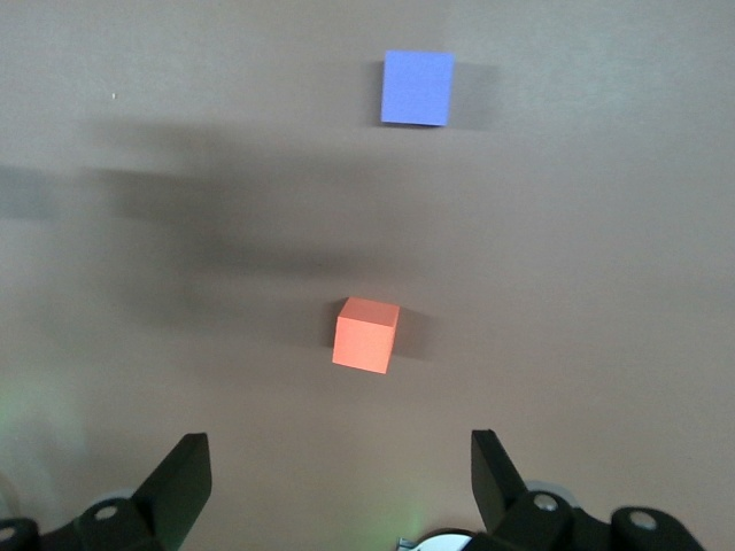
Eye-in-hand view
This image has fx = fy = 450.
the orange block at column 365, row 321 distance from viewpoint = 48.7 cm
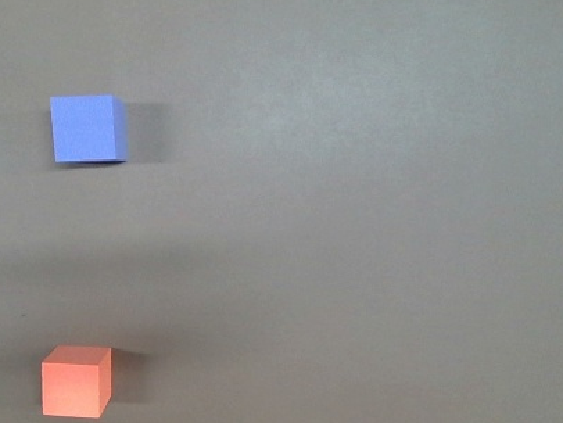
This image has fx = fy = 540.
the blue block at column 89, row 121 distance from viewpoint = 50.9 cm
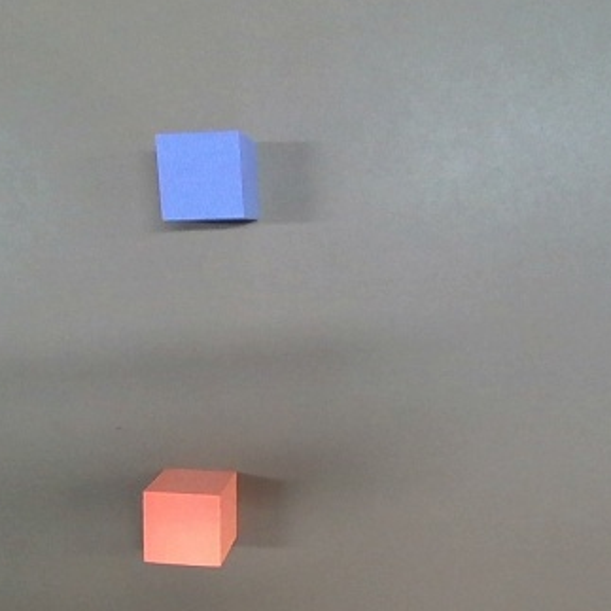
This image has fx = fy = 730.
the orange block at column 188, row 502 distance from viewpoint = 57.1 cm
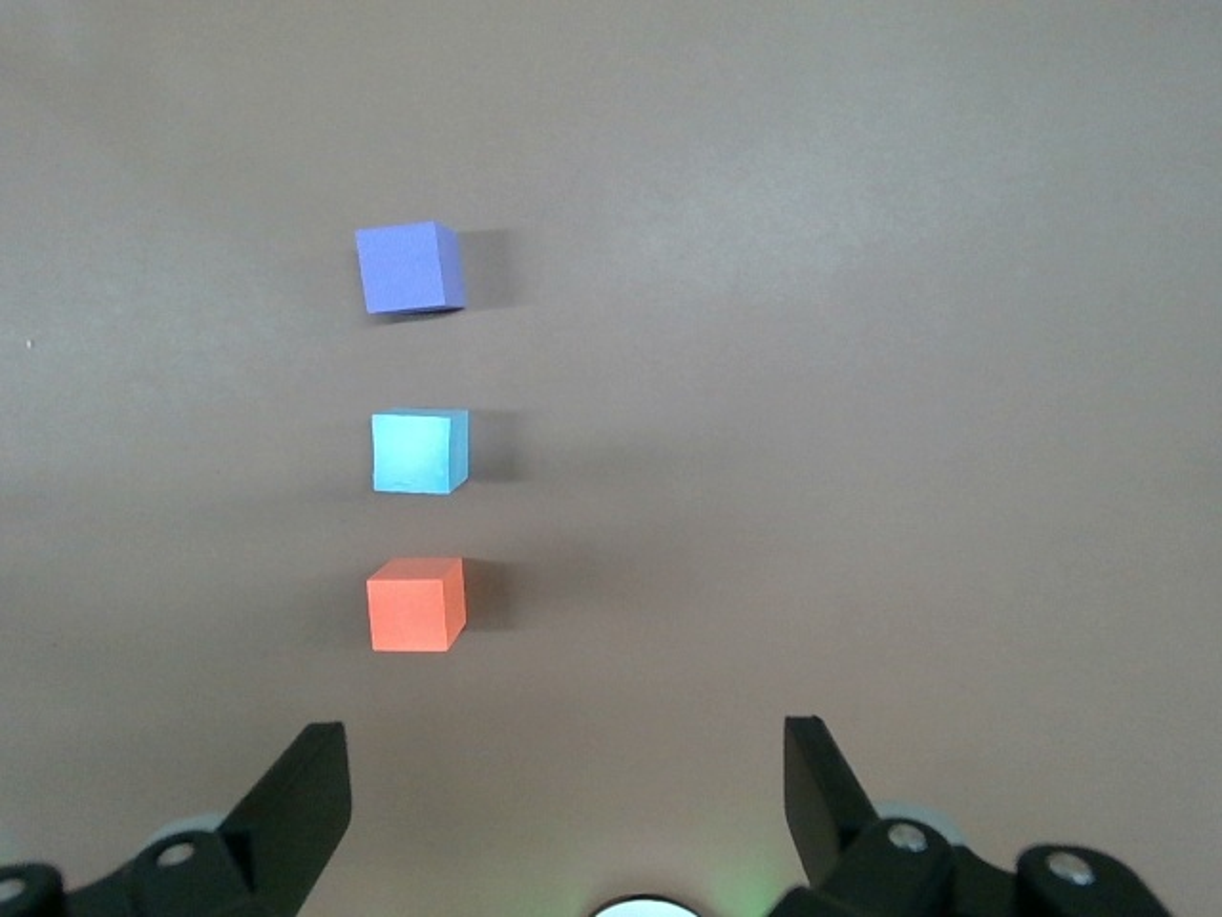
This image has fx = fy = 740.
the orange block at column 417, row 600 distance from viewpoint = 58.6 cm
